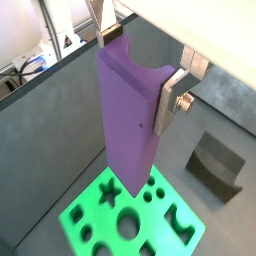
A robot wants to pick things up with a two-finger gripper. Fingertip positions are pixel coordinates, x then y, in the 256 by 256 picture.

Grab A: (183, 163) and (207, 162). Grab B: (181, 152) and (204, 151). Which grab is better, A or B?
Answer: A

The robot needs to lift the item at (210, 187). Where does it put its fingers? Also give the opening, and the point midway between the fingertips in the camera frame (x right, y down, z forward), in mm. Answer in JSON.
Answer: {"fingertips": [[208, 191], [217, 172]], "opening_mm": 53, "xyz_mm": [229, 103, 404]}

